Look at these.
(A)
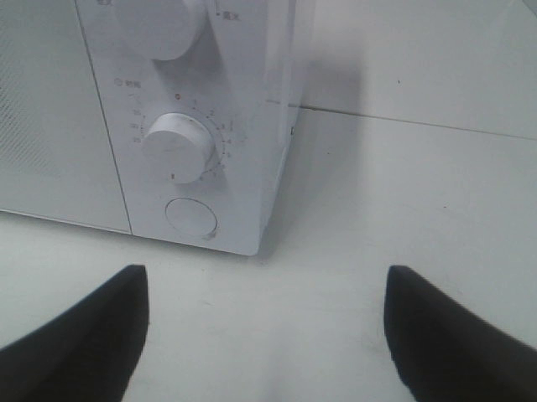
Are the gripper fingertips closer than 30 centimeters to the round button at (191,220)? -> Yes
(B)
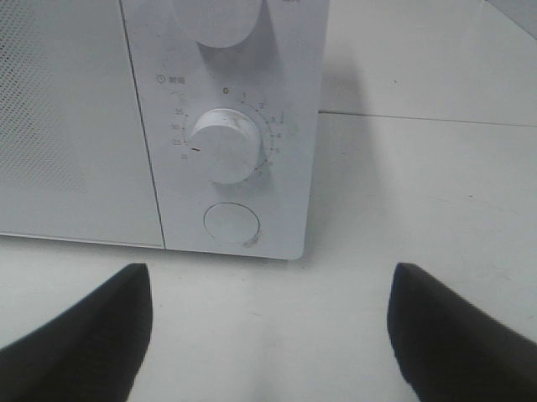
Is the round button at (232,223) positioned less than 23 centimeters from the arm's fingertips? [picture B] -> Yes
